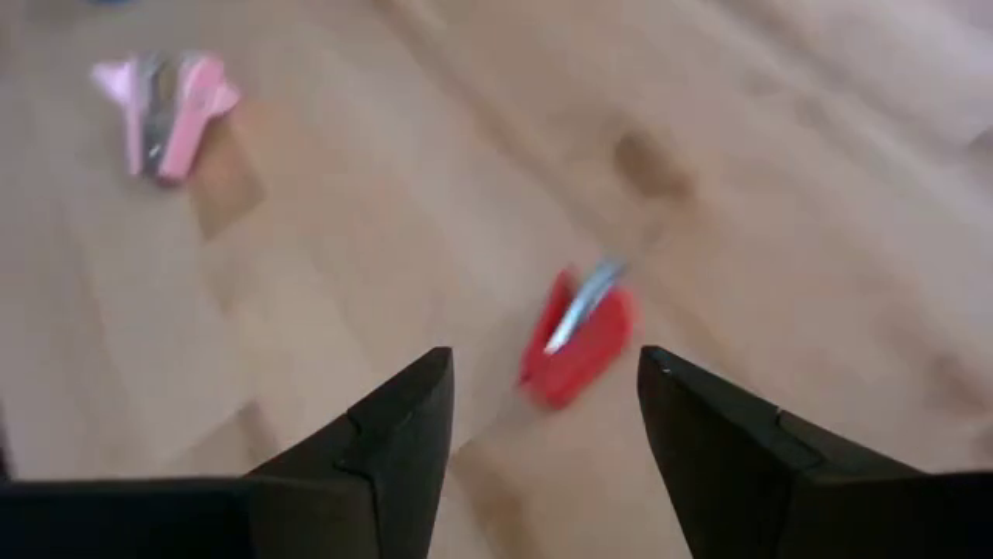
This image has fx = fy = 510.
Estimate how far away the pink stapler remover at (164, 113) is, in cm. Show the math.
Physical size ≈ 4.9 cm
Endpoints: (124, 129), (235, 85)
Size in the image = √((235 - 124)² + (129 - 85)²) = 119 px
Depth = focal length · physical size / size in the image = 510 · 4.9 / 119 = 21.0 cm
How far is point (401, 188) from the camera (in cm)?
19.0
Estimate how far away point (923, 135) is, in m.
0.156
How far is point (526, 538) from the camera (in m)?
0.142
